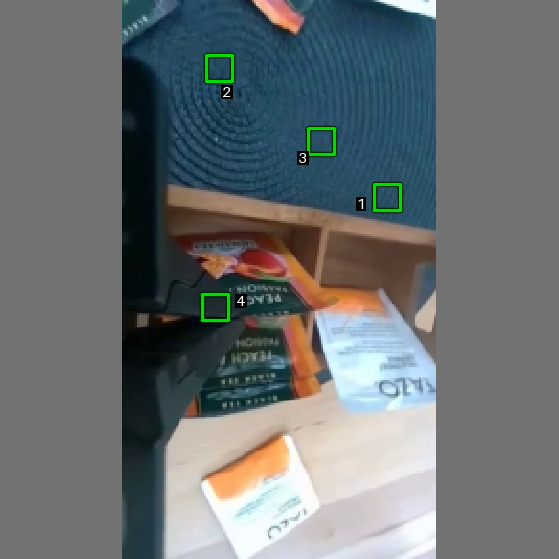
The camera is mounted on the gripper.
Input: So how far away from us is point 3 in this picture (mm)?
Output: 192 millimeters.
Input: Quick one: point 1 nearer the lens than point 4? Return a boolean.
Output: false
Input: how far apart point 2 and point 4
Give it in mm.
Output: ~145 millimeters
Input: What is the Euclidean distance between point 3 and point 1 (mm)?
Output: They're about 60 millimeters apart.
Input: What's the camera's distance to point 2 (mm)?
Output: Close to 165 millimeters.
